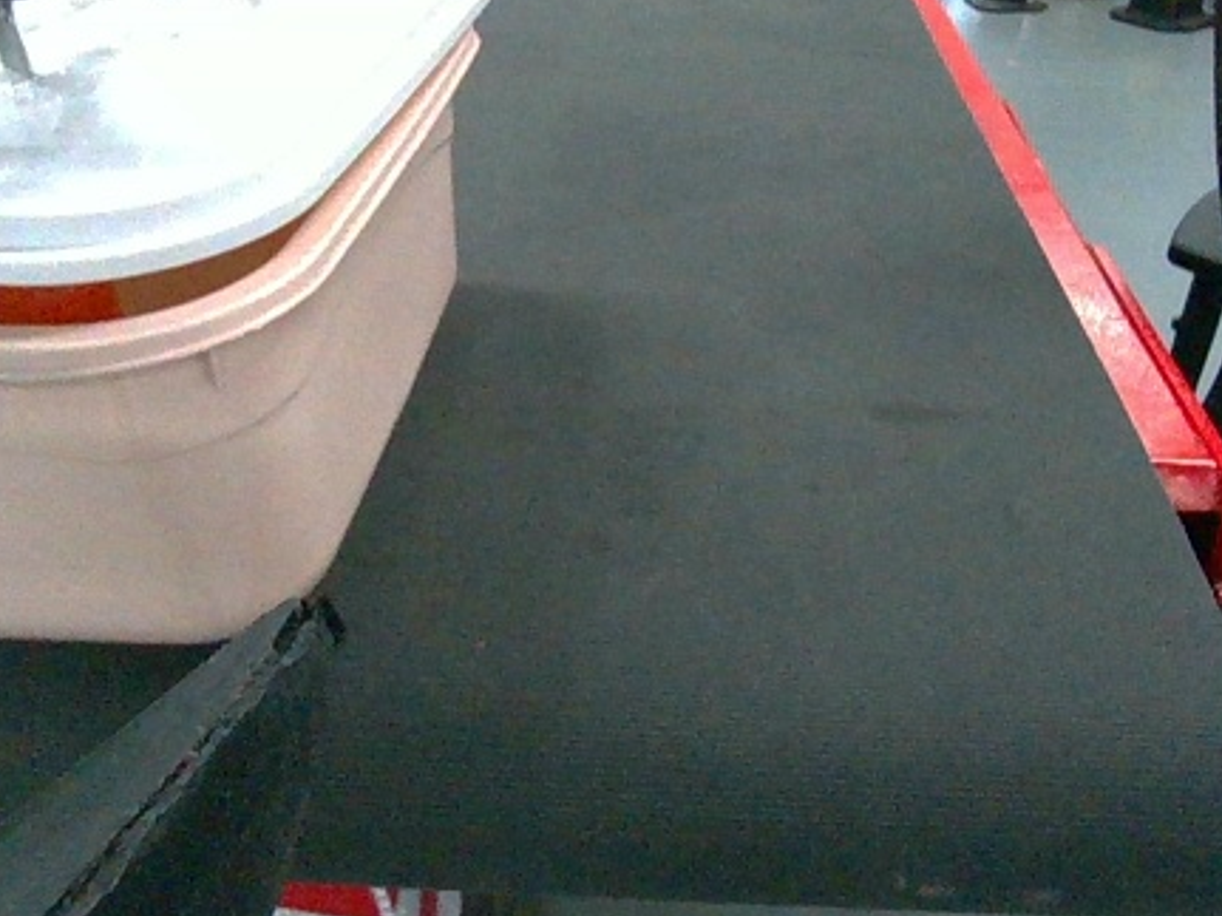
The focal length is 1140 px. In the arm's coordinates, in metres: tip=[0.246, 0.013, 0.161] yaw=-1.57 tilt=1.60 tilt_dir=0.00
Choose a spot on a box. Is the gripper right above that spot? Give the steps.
Box: pixel (94, 435)
Where the gripper would land: below the image
Error right in the image ≈ -0.173 m
Error up in the image ≈ 0.185 m
Image right, in the arm's axes = (cos(yaw), sin(yaw)) = (cos(-1.57), sin(-1.57)) = (0.001, -1.000)
Image up, in the arm's axes = (-sin(yaw), cos(yaw)) = (1.000, 0.001)
Move = error right × image right + error up × image up = -0.173 × (0.001, -1.000) + 0.185 × (1.000, 0.001) = (0.185, 0.173) m
Goal = tip + move = (0.246, 0.013) + (0.185, 0.173) = (0.431, 0.186) m
Distance to move = √(0.185² + 0.173²) = 0.253 m
Lined up (within 0.02 m)? 0.253 ≥ 0.02, so no
